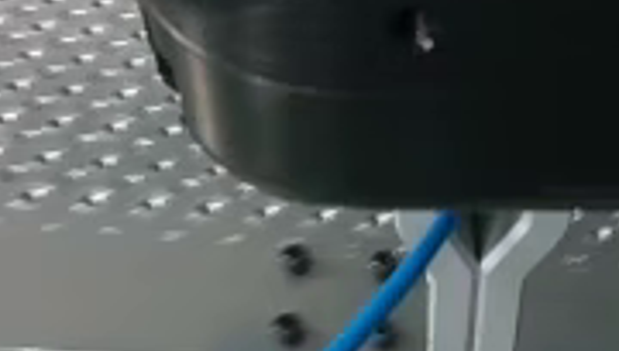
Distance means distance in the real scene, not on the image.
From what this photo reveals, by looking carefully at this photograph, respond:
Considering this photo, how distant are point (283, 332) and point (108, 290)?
59mm

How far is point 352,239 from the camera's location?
1.183 ft

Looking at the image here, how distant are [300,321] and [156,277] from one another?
0.050 metres

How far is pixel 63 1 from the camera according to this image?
1.520ft

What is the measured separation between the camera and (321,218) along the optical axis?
36.9 centimetres

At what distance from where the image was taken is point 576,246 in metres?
0.363

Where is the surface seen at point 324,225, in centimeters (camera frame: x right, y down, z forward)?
(0.5, 1.7, 36.6)

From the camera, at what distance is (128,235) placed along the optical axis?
35.9 centimetres

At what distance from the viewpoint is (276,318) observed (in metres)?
0.328

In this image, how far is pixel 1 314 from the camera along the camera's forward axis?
0.331 metres

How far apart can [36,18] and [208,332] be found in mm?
187

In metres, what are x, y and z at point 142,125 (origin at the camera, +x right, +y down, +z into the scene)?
(-0.062, -0.018, 0.403)

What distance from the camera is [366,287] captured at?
344 mm

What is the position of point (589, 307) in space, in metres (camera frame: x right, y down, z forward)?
(0.093, 0.044, 0.340)

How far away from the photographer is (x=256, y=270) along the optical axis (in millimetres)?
349
